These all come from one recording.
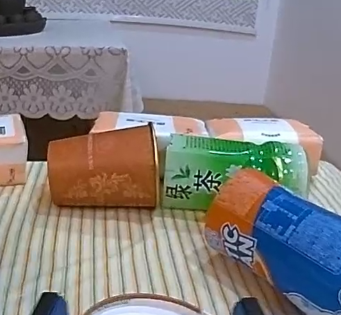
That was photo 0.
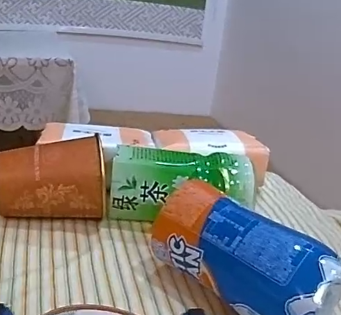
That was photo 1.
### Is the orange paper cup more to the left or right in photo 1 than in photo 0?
left

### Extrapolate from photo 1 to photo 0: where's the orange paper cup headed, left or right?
right

